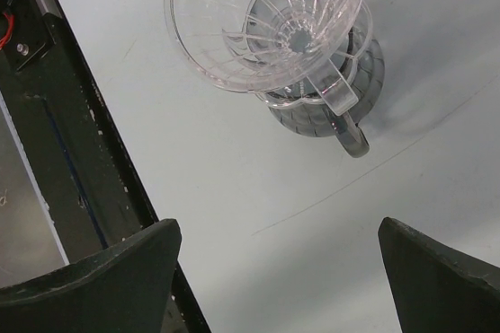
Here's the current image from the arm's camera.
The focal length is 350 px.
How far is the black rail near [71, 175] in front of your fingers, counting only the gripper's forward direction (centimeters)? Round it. 20 centimeters from the fingertips.
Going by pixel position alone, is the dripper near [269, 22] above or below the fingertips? The dripper near [269, 22] appears above the fingertips in the picture.
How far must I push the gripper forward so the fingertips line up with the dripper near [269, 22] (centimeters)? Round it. 15 centimeters from the fingertips.
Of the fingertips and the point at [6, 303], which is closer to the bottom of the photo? The point at [6, 303] is nearer the bottom of the photo than the fingertips.
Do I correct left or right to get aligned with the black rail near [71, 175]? Left, judging by the image.
